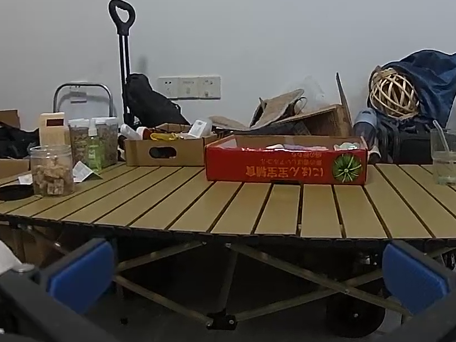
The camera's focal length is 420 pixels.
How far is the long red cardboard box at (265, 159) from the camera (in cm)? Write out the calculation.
Physical size: about 32.7 cm
Endpoints: (204, 158), (367, 161)
Apparent size = sqrt((367 - 204)^2 + (161 - 158)^2) = 163 px
Distance = focal length * physical size / apparent size = 420 * 32.7 / 163 = 84.3 cm
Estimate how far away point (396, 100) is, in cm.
137.7
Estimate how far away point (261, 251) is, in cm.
61.0
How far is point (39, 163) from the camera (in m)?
0.712
